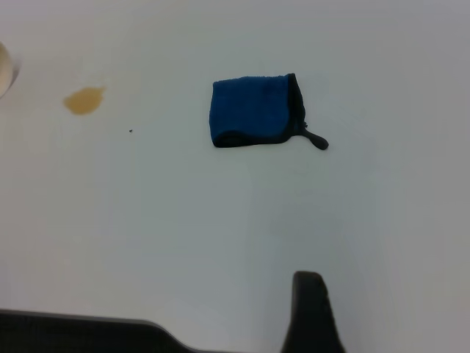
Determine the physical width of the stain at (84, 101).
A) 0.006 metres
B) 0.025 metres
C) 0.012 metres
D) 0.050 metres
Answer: D) 0.050 metres
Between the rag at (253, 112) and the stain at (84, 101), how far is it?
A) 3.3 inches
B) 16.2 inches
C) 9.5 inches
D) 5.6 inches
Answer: C) 9.5 inches
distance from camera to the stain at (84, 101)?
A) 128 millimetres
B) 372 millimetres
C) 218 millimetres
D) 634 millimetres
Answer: D) 634 millimetres
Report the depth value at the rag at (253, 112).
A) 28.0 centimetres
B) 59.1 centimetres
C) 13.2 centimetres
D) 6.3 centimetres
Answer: B) 59.1 centimetres
